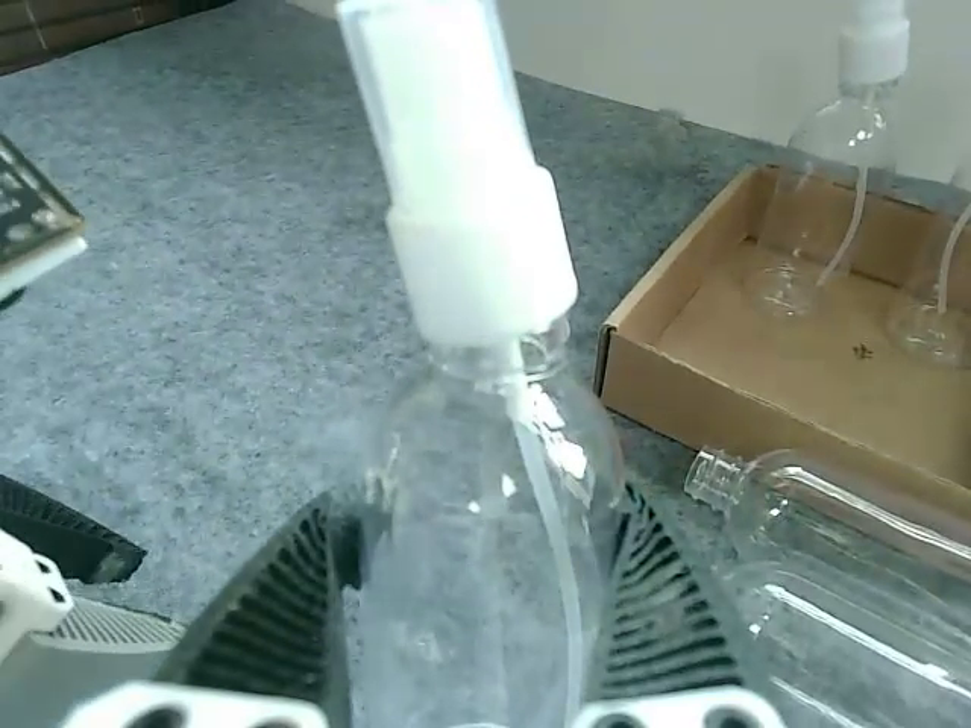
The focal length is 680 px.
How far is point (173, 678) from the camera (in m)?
0.075
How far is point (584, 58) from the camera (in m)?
0.489
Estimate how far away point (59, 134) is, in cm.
46.5
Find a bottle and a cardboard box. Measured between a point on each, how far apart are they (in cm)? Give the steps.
Bottle: at (841, 147), depth ≈ 26.5 cm
Cardboard box: at (777, 387), depth ≈ 28.6 cm
Offset across the image ≈ 9.4 cm
Depth offset = 28.6 - 26.5 = 2.1 cm
Total distance = √(offset across the image² + depth offset²) = √(9.4² + 2.1²) = 9.6 cm
